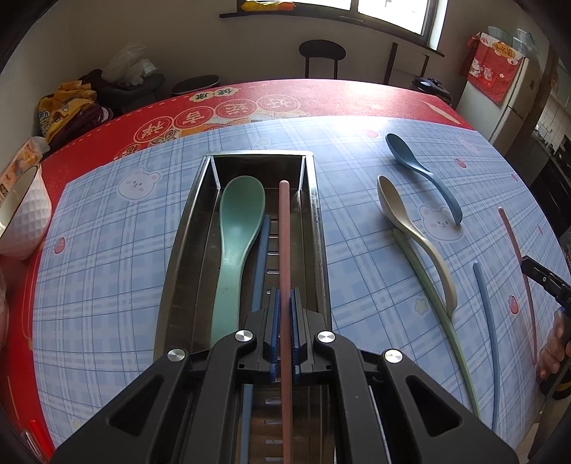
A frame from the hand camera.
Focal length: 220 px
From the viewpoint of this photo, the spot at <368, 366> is 65 mm away.
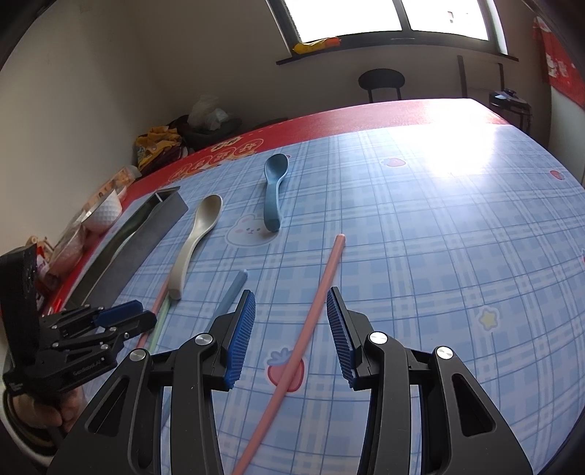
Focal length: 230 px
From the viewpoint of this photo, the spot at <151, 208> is 355 mm away.
